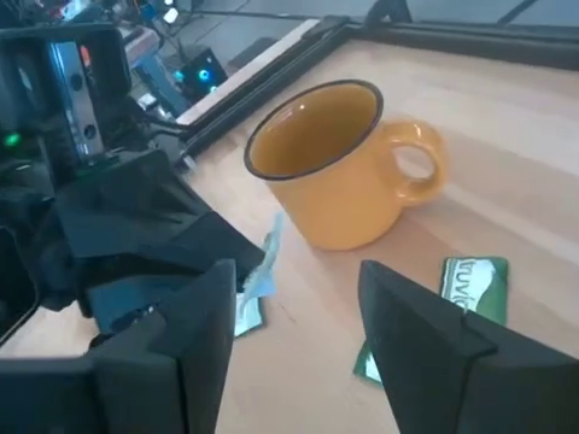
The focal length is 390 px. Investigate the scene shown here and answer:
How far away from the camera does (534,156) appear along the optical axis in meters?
0.30

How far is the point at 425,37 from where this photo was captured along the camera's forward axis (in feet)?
1.57

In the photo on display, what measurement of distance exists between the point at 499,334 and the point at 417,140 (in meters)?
0.22

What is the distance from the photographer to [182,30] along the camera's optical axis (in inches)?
144.93

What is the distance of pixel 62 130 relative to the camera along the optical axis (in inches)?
6.20

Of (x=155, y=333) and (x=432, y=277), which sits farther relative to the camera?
(x=432, y=277)

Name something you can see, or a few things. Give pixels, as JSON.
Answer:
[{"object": "held packet", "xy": [265, 271]}]

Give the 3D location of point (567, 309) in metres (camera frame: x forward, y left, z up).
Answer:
(0.224, -0.153, -0.051)

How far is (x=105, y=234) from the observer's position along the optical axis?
0.15 m

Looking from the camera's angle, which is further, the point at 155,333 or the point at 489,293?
the point at 489,293

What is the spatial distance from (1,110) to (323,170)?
0.581 feet

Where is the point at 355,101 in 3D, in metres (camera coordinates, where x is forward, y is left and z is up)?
(0.310, -0.051, 0.090)

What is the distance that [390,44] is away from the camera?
53.4 centimetres

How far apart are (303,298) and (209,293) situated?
24.0 centimetres

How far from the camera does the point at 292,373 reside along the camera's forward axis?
0.895 ft

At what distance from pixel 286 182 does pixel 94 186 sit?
13.7 cm

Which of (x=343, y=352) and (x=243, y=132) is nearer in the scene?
(x=343, y=352)

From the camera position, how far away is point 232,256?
5.93 inches
